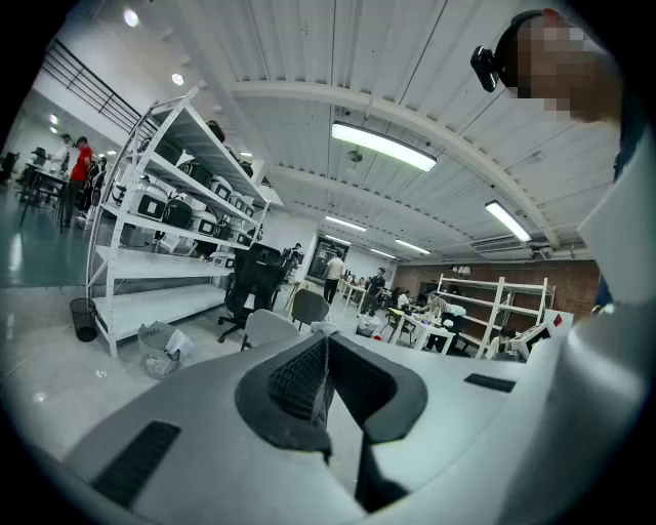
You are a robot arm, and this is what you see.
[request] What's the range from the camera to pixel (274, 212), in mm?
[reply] About 5247 millimeters
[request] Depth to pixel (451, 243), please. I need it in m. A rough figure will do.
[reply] About 3.82 meters
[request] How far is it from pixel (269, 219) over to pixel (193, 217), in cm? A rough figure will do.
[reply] About 411 centimeters
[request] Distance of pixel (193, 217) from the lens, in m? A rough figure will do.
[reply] About 1.30 meters
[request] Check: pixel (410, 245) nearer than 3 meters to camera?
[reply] No
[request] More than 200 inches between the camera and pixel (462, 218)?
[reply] No
